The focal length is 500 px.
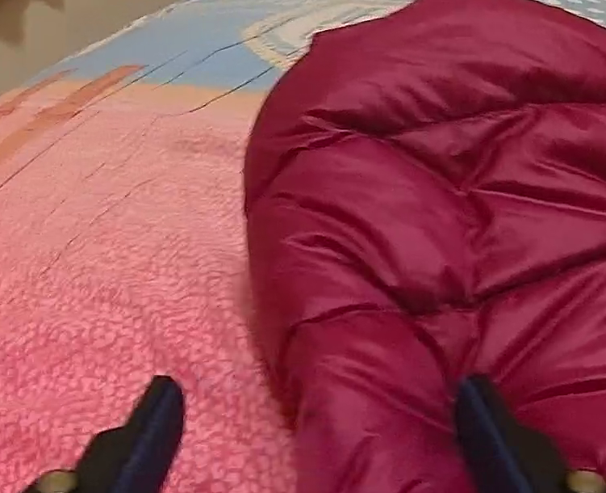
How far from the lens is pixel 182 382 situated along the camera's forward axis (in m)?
0.188

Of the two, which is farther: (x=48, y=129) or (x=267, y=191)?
(x=48, y=129)

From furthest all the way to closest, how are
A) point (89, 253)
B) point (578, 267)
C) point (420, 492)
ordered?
point (89, 253) > point (578, 267) > point (420, 492)

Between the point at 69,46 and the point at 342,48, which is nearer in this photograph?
the point at 342,48

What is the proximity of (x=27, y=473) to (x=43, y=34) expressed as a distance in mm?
1522

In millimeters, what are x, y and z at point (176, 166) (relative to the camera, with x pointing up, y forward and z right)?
(52, 313, -82)

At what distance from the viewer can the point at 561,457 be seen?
7.4 centimetres

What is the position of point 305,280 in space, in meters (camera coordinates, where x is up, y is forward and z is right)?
(-0.009, 0.131, 0.001)

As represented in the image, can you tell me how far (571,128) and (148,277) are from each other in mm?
194

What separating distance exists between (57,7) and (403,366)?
1.628m

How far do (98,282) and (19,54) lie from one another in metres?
1.386

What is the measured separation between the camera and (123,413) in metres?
0.177

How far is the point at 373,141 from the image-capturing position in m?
0.155

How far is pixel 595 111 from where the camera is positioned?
0.470 ft

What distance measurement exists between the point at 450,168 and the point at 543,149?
0.100ft

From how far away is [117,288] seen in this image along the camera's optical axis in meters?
0.228

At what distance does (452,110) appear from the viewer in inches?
5.99

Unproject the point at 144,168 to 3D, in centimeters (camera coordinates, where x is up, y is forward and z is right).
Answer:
(5.2, 31.7, -10.6)

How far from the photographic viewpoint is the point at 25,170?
13.37 inches

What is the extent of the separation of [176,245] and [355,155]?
0.131 meters

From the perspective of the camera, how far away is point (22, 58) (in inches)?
49.30

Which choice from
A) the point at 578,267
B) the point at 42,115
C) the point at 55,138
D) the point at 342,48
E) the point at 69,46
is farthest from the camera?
the point at 69,46

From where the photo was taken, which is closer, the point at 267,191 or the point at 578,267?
the point at 578,267
